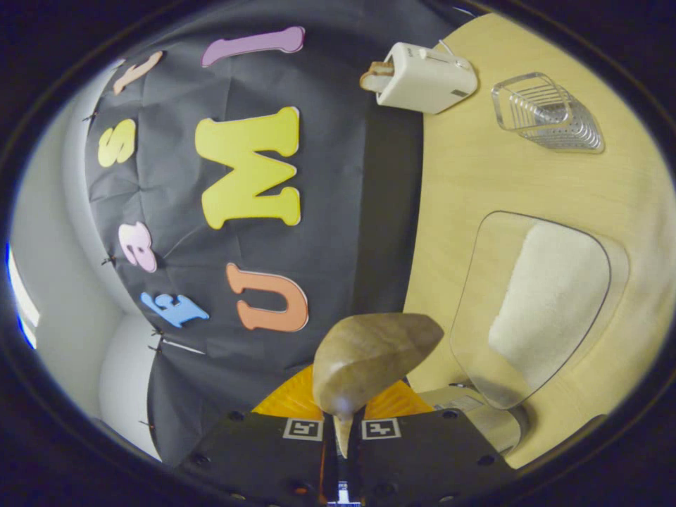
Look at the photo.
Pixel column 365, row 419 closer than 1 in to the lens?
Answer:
no
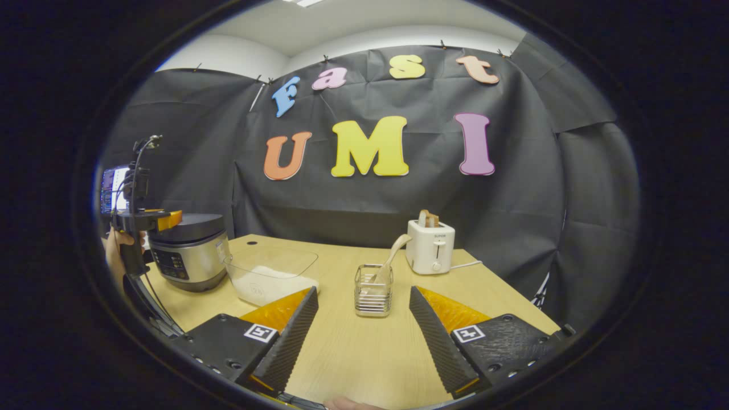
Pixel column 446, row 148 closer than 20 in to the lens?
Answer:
no
